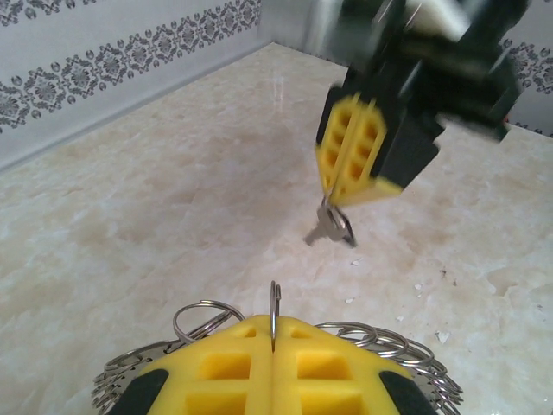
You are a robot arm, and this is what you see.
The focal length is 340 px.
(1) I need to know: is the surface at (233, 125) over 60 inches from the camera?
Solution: No
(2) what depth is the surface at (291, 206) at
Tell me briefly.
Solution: 18.3 inches from the camera.
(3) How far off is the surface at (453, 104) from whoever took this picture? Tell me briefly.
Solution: 7.0 inches, roughly.
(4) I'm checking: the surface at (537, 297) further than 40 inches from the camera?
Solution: No
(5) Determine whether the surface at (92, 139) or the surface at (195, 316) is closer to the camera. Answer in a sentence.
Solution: The nearer one is the surface at (195, 316).
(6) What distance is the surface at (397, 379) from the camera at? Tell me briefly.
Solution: Depth: 2.4 inches.
